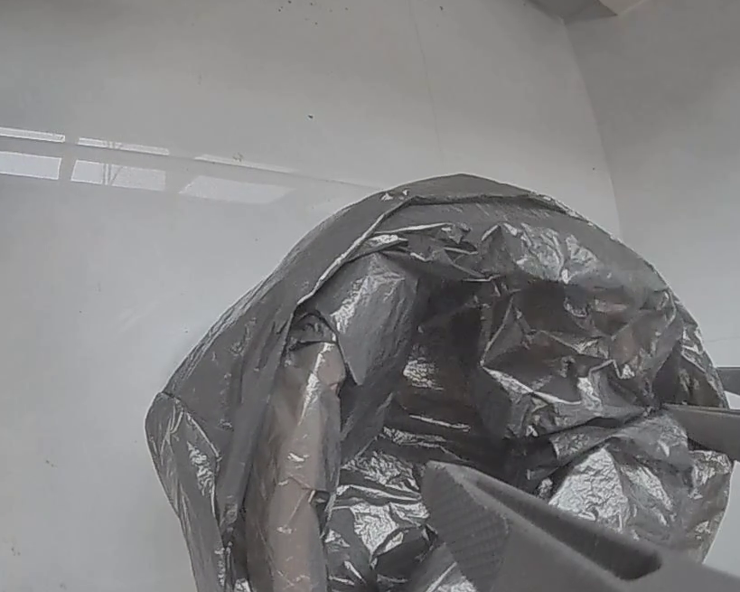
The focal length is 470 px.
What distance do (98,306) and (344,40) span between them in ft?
1.344

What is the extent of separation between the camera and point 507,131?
67.6cm

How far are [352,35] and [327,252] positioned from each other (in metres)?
0.476

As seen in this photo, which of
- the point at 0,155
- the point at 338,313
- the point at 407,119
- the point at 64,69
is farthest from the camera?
the point at 407,119

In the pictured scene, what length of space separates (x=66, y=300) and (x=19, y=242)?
0.058m

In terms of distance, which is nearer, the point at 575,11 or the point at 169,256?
the point at 169,256

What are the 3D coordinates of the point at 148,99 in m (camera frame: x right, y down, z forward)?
(-0.185, -0.172, 0.351)

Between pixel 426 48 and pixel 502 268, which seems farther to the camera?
pixel 426 48

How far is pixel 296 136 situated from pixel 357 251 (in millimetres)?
338

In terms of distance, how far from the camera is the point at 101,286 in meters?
0.312

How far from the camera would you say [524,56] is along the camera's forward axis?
30.03 inches

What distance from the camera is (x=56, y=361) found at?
0.285 m

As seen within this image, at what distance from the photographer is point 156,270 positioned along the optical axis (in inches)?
13.44

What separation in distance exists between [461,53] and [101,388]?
2.080 feet

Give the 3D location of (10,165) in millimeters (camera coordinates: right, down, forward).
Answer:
(-267, -97, 272)

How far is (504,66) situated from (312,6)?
36.0 centimetres

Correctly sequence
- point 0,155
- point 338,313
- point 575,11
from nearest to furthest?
point 338,313
point 0,155
point 575,11

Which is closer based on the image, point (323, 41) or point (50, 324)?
point (50, 324)

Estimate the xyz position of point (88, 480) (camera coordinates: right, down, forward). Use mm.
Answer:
(-194, 144, 291)

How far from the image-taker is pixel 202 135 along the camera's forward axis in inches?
14.97

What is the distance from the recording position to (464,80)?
636mm

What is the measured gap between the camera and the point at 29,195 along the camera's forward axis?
0.281 m

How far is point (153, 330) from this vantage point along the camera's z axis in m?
0.335
